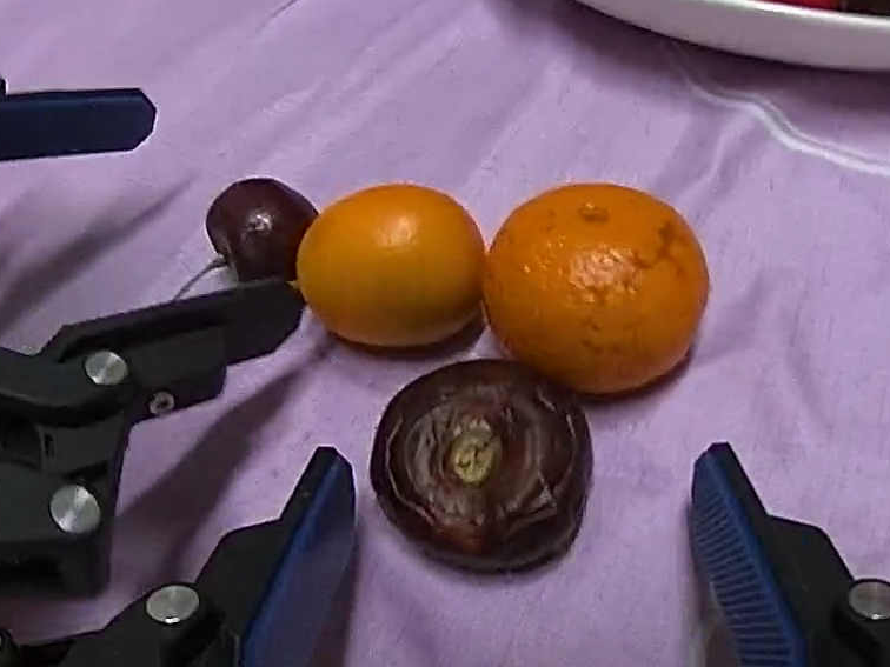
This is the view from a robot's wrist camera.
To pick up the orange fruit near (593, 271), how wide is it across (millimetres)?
Around 43 mm.
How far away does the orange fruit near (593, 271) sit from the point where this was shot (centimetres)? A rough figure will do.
Around 13 cm.
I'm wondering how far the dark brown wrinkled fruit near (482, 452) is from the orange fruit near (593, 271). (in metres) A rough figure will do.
Around 0.04 m.
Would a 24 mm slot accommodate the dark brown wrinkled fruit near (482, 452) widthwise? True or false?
False.
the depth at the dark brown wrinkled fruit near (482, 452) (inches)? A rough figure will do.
Around 5 in.
